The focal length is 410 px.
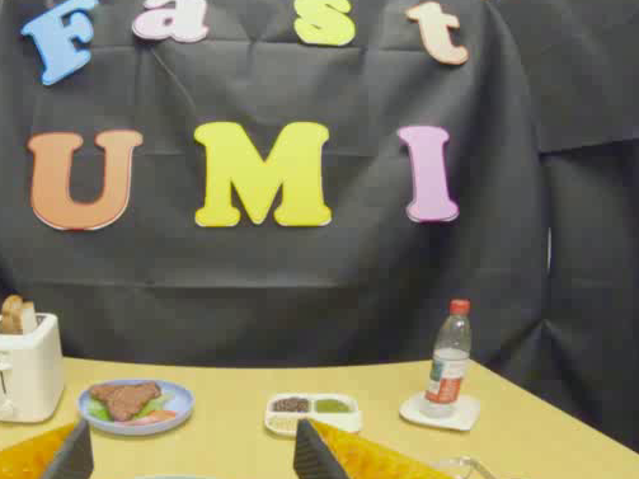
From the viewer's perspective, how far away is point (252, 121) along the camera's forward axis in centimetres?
103.9

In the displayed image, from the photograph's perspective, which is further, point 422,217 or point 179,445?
point 422,217

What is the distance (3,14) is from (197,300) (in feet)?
3.946

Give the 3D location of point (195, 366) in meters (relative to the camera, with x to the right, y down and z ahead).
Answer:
(-0.312, 0.385, 0.992)

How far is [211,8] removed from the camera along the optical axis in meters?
1.001

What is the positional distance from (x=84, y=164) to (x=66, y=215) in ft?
0.537

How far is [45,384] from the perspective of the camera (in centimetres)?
47.1

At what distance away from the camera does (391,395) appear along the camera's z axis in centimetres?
75.4

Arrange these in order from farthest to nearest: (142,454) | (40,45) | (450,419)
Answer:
(40,45) → (450,419) → (142,454)

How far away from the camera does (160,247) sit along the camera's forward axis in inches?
38.71

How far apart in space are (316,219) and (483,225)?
1.620 ft

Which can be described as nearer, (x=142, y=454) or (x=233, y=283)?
(x=142, y=454)

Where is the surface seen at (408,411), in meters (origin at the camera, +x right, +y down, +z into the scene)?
(0.176, 0.337, 0.655)

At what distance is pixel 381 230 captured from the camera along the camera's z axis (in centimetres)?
110.3

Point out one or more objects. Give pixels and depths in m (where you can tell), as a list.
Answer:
- pale wooden bench (526, 441)
- red cap (460, 308): 0.662 m
- thin wire cutlery holder (473, 470)
- small white snack tray (313, 412)

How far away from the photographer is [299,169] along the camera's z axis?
42.15 inches

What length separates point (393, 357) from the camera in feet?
3.659

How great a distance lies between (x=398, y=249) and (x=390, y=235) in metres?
0.048
